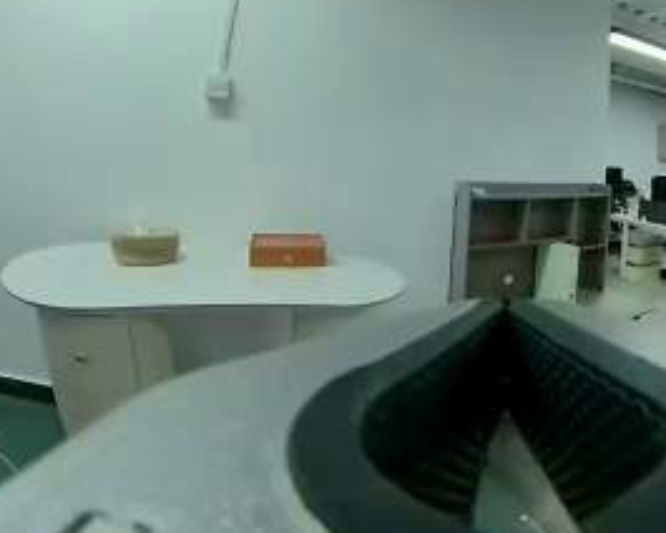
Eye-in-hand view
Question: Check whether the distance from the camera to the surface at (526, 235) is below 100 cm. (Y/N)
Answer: N

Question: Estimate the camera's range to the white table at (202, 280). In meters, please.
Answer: 1.217 m

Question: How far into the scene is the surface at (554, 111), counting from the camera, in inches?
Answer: 61.1 in

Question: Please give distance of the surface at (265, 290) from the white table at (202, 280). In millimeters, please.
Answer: 197 mm

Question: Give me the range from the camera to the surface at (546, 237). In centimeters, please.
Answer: 165.7 cm

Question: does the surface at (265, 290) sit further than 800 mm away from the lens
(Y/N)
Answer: Y

